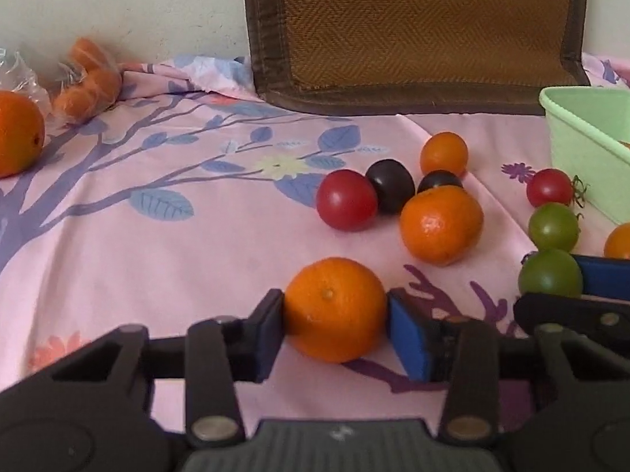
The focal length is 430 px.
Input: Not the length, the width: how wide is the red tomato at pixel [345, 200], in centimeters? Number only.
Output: 3
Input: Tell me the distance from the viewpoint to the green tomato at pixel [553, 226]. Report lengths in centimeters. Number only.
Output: 20
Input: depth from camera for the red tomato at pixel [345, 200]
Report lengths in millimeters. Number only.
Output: 203
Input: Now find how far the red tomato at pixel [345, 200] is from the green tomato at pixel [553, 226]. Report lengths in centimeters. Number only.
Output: 10
